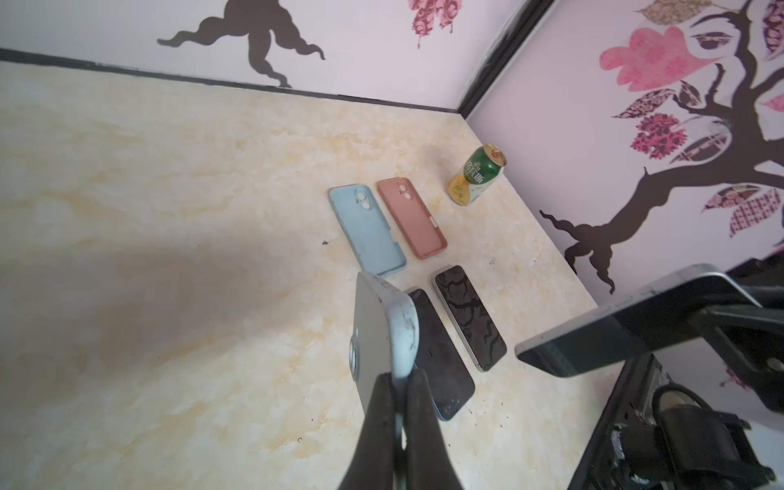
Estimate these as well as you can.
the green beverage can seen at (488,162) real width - 61 millimetres
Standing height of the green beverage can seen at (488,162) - 114 millimetres
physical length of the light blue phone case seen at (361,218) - 150 millimetres
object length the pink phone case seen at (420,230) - 154 millimetres
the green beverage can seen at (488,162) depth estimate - 499 millimetres
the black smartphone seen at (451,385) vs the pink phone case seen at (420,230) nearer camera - the black smartphone
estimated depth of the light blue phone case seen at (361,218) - 427 millimetres
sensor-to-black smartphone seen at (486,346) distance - 411 millimetres
